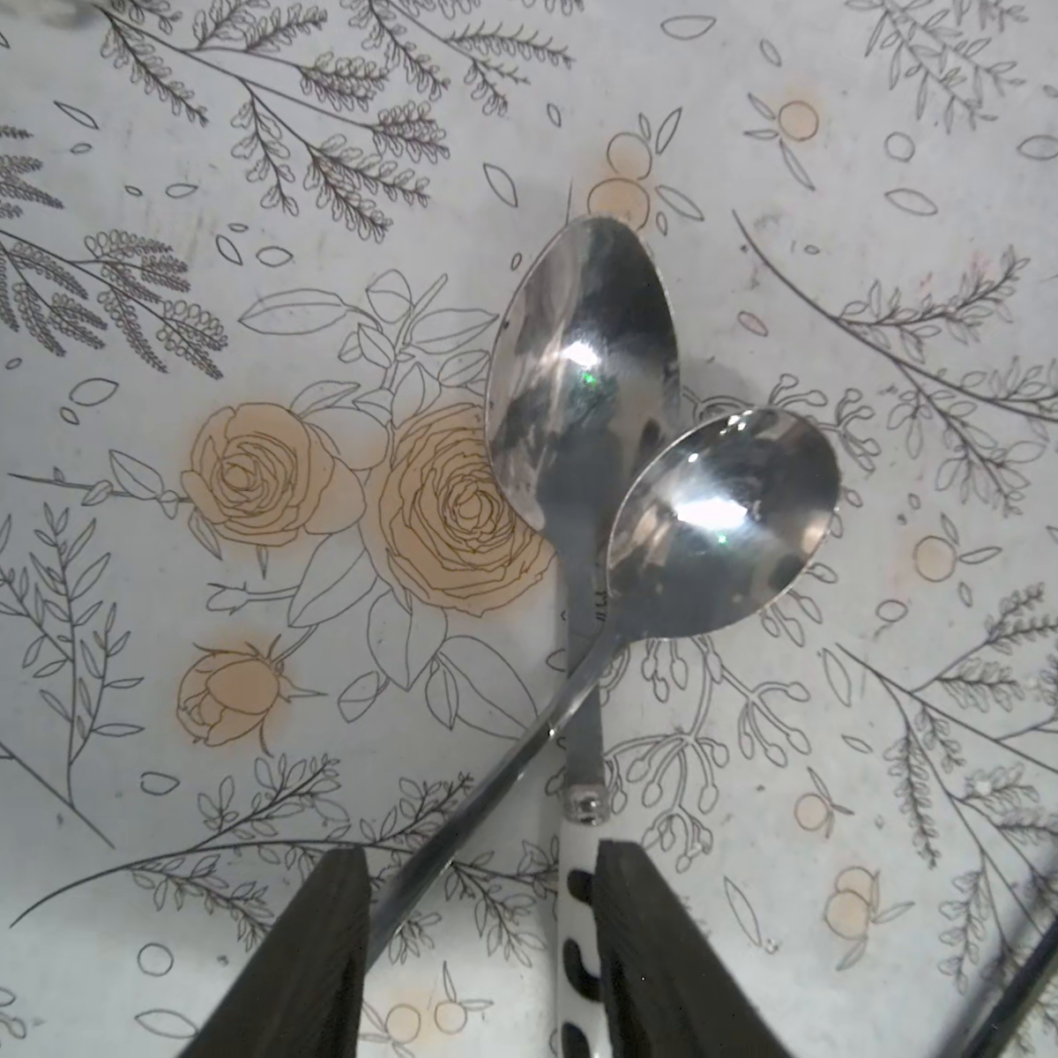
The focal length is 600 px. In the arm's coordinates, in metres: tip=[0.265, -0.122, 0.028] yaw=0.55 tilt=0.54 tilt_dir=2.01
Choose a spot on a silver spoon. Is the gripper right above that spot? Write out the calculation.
Silver spoon: pixel (725, 516)
Spot straight below the gripper: (468, 818)
Error right in the image ~ 0.042 m
Error up in the image ~ 0.054 m
Image right, in the arm's axes = (cos(yaw), sin(yaw)) = (cos(0.55), sin(0.55)) = (0.853, 0.523)
Image up, in the arm's axes = (-sin(yaw), cos(yaw)) = (-0.523, 0.853)
Move = error right * image right + error up * image up = 0.042 * (0.853, 0.523) + 0.054 * (-0.523, 0.853) = (0.008, 0.068) m
Target = tip + move = (0.265, -0.122) + (0.008, 0.068) = (0.273, -0.054) m
Distance to move = sqrt(0.008**2 + 0.068**2) = 0.068 m
Lined up (within 0.02 m)? 0.068 >= 0.02, so no
